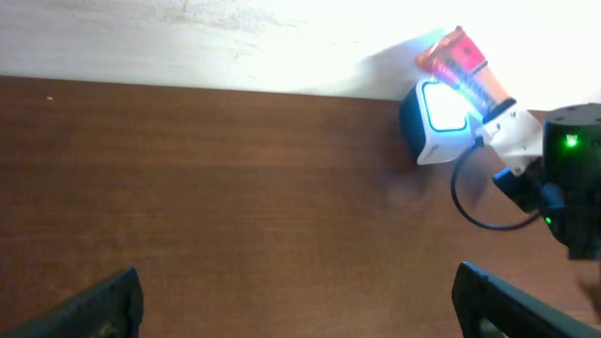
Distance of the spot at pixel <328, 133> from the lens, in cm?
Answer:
53.3 centimeters
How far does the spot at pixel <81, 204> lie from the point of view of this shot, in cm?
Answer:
39.3 centimeters
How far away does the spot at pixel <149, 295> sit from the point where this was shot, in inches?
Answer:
14.1 inches
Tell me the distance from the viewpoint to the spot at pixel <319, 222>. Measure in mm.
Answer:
447 millimeters
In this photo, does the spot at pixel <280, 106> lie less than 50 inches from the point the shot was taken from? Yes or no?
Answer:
yes
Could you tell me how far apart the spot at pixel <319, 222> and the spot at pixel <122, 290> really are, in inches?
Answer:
14.5 inches
